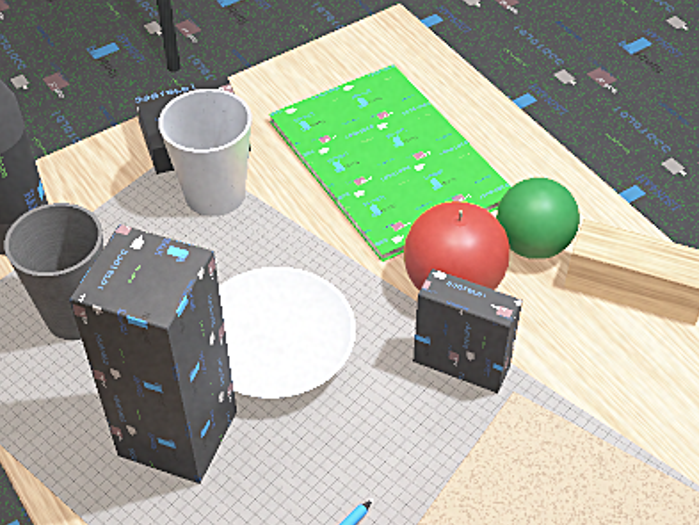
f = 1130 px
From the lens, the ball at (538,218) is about 88.8 cm away.
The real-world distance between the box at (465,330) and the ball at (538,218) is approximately 13.1 cm.
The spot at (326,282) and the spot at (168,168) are 20.7 cm apart.
